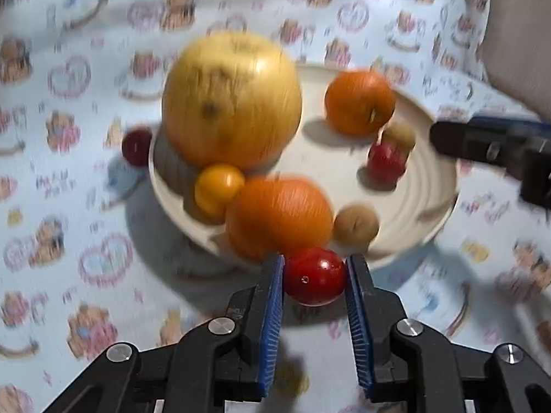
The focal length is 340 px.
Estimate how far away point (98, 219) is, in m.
0.182
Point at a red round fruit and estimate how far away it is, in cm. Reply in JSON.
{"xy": [313, 278], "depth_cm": 10.9}
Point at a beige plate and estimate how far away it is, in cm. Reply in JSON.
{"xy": [417, 208], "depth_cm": 20.0}
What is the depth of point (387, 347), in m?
0.072
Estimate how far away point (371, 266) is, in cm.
14.8
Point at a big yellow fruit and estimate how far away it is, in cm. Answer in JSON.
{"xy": [230, 99], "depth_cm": 16.5}
